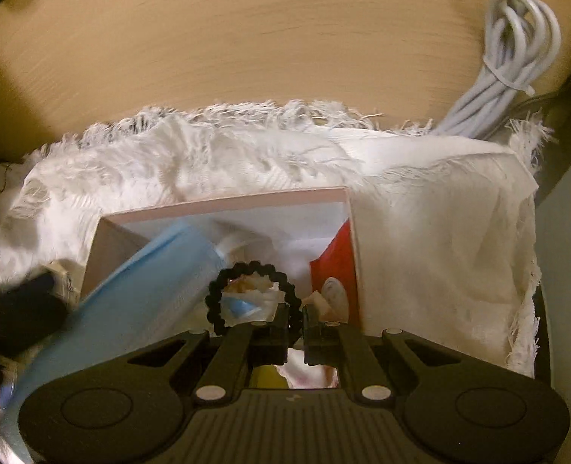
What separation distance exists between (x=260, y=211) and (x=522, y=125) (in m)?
0.232

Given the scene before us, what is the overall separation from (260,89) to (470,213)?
0.644ft

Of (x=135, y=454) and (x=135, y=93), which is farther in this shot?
(x=135, y=93)

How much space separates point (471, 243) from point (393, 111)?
0.419ft

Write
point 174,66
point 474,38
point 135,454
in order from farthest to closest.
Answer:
point 174,66 > point 474,38 > point 135,454

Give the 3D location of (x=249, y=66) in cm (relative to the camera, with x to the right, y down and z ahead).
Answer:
(-2.9, -12.9, 19.0)

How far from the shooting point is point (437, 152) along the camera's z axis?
0.178 metres

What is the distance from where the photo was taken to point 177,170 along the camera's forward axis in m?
0.212

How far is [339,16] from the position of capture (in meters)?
0.148

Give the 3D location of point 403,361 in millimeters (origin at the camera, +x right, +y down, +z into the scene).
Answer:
(32, 34, 64)

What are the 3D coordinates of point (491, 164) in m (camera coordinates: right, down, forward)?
(0.156, -0.054, 0.167)

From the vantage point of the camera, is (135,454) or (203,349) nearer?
(135,454)

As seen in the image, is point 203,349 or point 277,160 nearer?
point 203,349

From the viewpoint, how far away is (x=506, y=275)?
0.532ft

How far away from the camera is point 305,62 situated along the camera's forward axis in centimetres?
18.5

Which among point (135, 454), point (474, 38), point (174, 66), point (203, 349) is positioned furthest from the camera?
point (174, 66)

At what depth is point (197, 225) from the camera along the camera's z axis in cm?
20.5

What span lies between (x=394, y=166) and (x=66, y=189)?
11.97 inches

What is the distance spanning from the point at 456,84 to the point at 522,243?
13.7 centimetres

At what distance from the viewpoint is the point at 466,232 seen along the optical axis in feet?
0.621

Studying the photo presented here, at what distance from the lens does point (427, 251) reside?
7.86 inches

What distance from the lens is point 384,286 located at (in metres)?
0.198

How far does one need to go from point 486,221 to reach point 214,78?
246 millimetres
